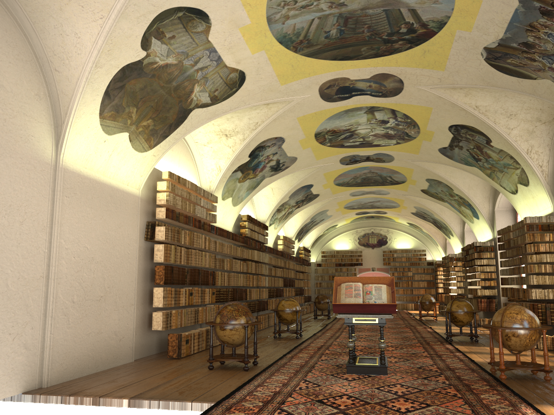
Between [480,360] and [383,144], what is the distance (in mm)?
10008

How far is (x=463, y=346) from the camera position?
14.5 metres

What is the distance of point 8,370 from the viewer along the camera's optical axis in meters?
7.76

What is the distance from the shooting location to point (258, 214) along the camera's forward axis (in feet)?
79.3

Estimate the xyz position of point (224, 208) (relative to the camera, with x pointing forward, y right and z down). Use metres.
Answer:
(18.17, -2.00, -0.31)

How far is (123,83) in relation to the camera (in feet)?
31.4

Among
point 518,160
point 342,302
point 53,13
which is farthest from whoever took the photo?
point 518,160

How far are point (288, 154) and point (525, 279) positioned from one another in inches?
364

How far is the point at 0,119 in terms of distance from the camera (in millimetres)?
7767

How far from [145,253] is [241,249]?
22.5 ft

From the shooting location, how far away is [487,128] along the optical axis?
1446 centimetres

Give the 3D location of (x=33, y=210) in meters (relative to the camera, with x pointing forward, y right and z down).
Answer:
(8.45, -4.29, -0.12)

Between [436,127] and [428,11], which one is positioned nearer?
[428,11]

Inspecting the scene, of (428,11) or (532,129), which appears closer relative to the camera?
(428,11)

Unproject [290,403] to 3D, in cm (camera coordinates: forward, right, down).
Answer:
(714, 20, 278)

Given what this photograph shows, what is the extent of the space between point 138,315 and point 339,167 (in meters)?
13.3

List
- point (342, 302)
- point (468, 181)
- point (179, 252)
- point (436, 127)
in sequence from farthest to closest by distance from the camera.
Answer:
point (468, 181), point (436, 127), point (179, 252), point (342, 302)

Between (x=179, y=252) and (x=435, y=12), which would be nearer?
(x=435, y=12)

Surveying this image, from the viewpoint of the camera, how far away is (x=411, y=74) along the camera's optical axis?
504 inches

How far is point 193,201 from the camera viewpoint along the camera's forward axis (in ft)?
46.7

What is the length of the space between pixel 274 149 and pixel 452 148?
6.52 m

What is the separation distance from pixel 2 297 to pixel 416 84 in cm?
1118

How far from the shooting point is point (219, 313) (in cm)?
1055
